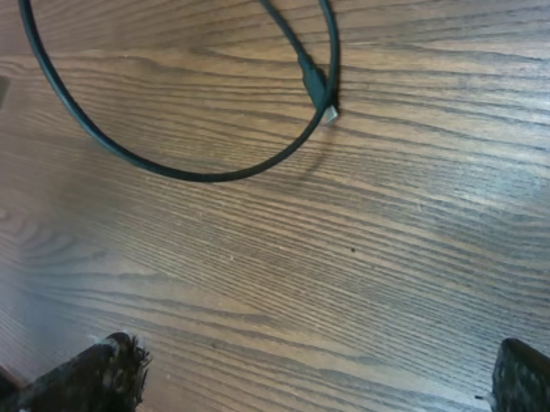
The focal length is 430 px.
Which is nearer in depth, point [54, 343] or point [271, 22]? point [271, 22]
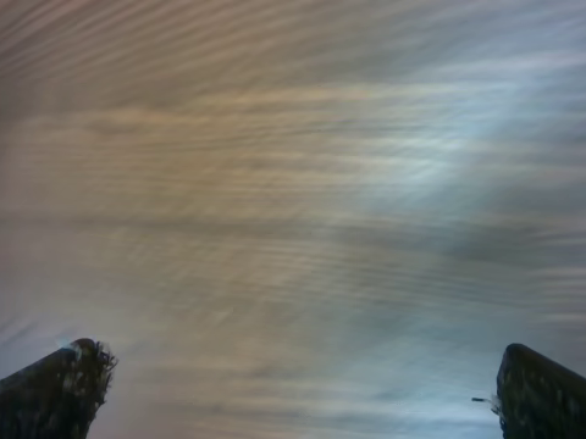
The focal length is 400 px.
Which is nearer in depth, point [314, 150] or point [242, 342]? point [314, 150]
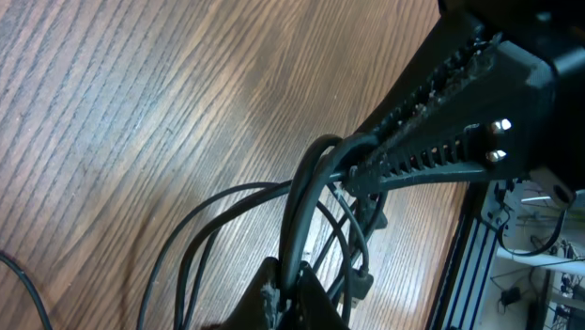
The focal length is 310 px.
Which is nearer in depth, point [460, 240] or point [63, 58]? point [63, 58]
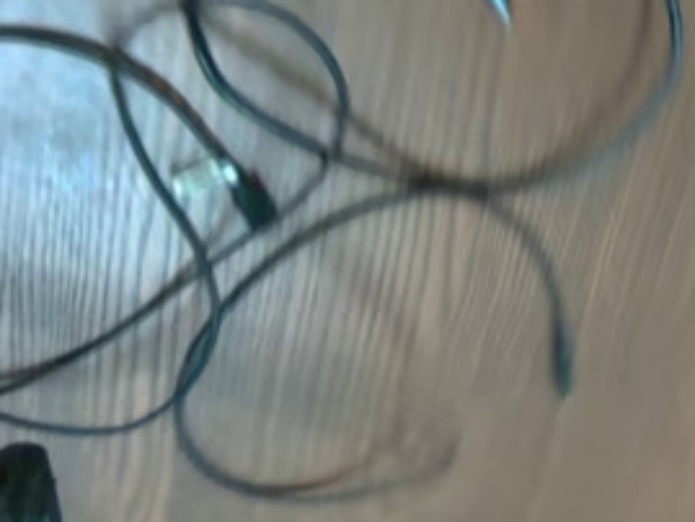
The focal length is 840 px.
Which is nearer in depth, point [673, 507] or point [368, 396]? point [368, 396]
